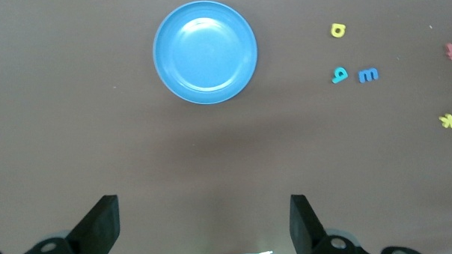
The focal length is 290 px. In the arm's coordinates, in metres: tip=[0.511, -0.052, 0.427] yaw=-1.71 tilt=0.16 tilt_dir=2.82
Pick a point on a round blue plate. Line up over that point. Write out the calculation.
Round blue plate: at (205, 52)
Going straight down, the gripper lands at: (224, 70)
Gap right in the image ~ -0.036 m
Gap up in the image ~ 0.036 m
Image right, in the arm's axes = (cos(yaw), sin(yaw)) = (cos(-1.71), sin(-1.71)) = (-0.139, -0.990)
Image up, in the arm's axes = (-sin(yaw), cos(yaw)) = (0.990, -0.139)
Move = gap right * image right + gap up * image up = -0.036 * (-0.139, -0.990) + 0.036 * (0.990, -0.139) = (0.041, 0.031) m
New position = tip + move = (0.511, -0.052) + (0.041, 0.031) = (0.552, -0.021) m
Distance to move = sqrt(0.041**2 + 0.031**2) = 0.051 m
Already lined up (within 0.02 m)? 0.051 >= 0.02, so no
